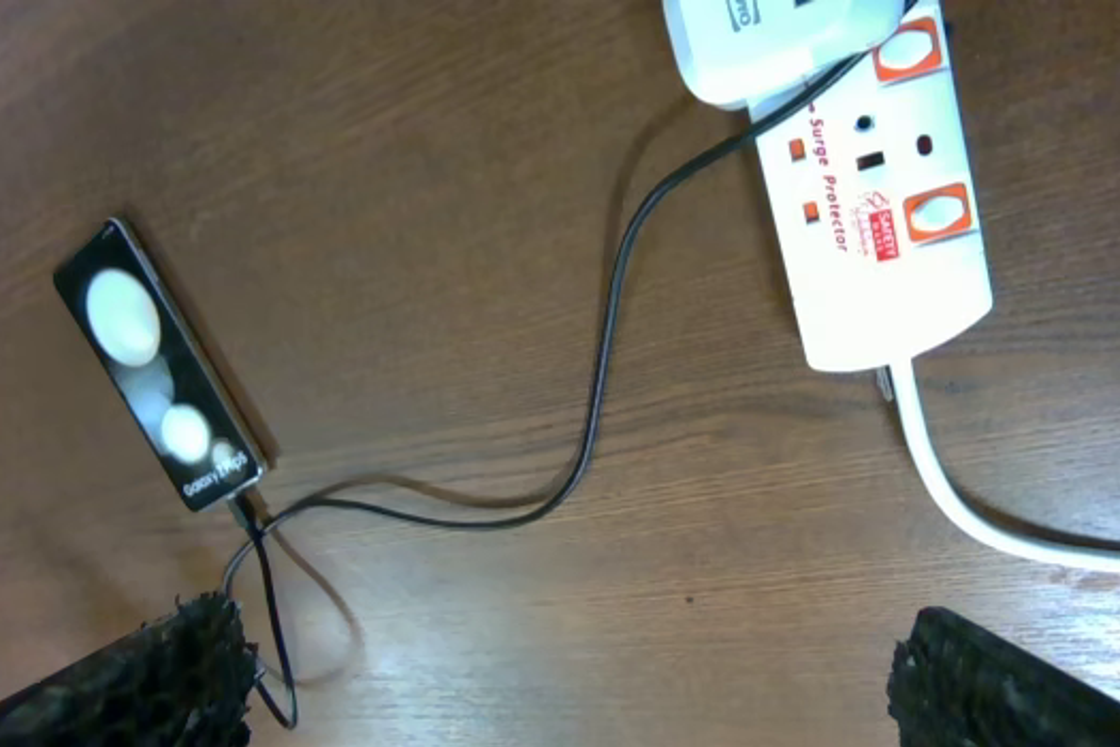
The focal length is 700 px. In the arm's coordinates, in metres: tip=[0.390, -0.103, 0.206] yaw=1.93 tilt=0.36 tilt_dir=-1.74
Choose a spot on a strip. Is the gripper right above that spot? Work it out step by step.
Strip: at (875, 235)
Where the gripper would land: (740, 346)
Error right in the image ≈ 0.046 m
Error up in the image ≈ 0.048 m
Image right, in the arm's axes = (cos(yaw), sin(yaw)) = (cos(1.93), sin(1.93)) = (-0.352, 0.936)
Image up, in the arm's axes = (-sin(yaw), cos(yaw)) = (-0.936, -0.352)
Move = error right * image right + error up * image up = 0.046 * (-0.352, 0.936) + 0.048 * (-0.936, -0.352) = (-0.061, 0.026) m
Goal = tip + move = (0.390, -0.103) + (-0.061, 0.026) = (0.329, -0.077) m
Length of the move = sqrt((-0.061)^2 + 0.026^2) = 0.066 m
Lined up (within 0.02 m)? 0.066 >= 0.02, so no
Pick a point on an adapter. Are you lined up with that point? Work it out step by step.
Adapter: at (769, 39)
Where the gripper would land: (740, 346)
Error right in the image ≈ 0.008 m
Error up in the image ≈ 0.107 m
Image right, in the arm's axes = (cos(yaw), sin(yaw)) = (cos(1.93), sin(1.93)) = (-0.352, 0.936)
Image up, in the arm's axes = (-sin(yaw), cos(yaw)) = (-0.936, -0.352)
Move = error right * image right + error up * image up = 0.008 * (-0.352, 0.936) + 0.107 * (-0.936, -0.352) = (-0.103, -0.030) m
Goal = tip + move = (0.390, -0.103) + (-0.103, -0.030) = (0.287, -0.133) m
Length of the move = sqrt((-0.103)^2 + (-0.030)^2) = 0.107 m
Lined up (within 0.02 m)? 0.107 >= 0.02, so no
